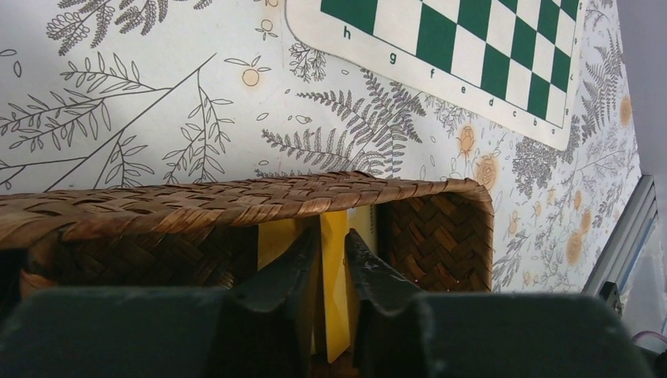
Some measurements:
Align with the woven basket at (149, 226): left or right? Answer in JSON. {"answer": "left"}
